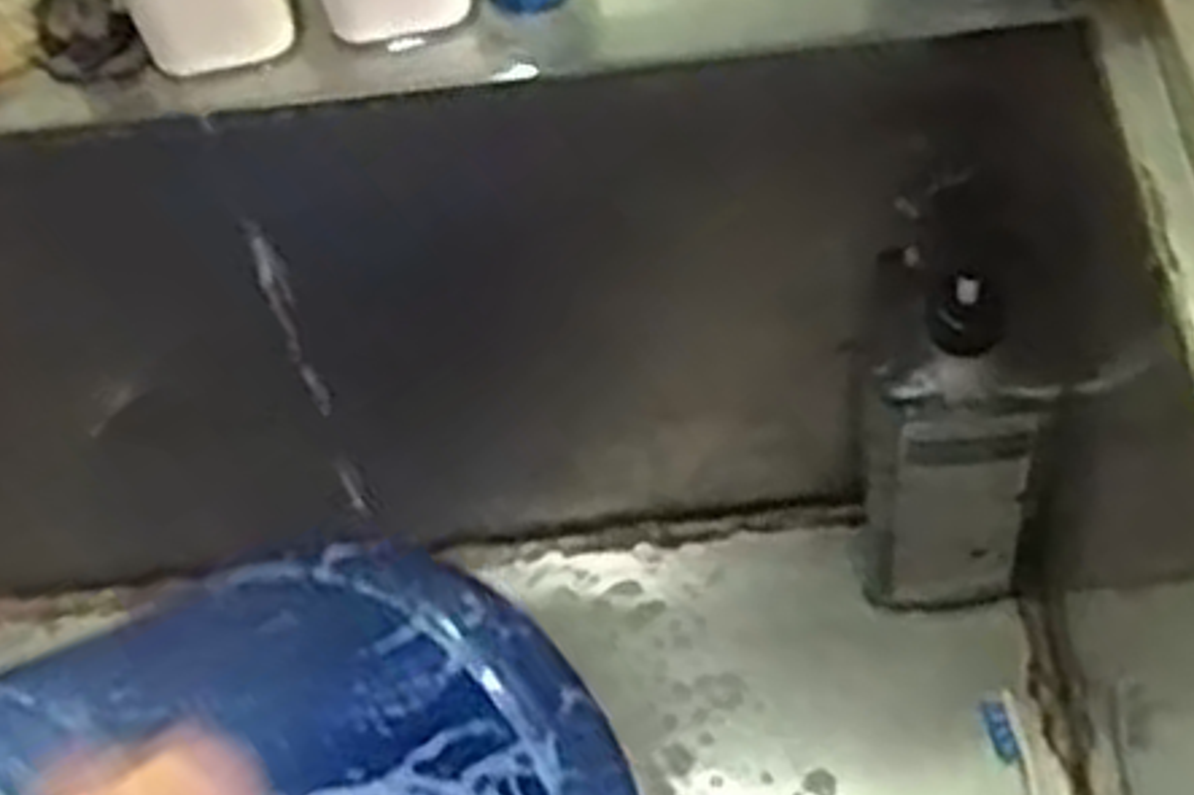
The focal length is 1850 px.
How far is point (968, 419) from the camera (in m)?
0.882
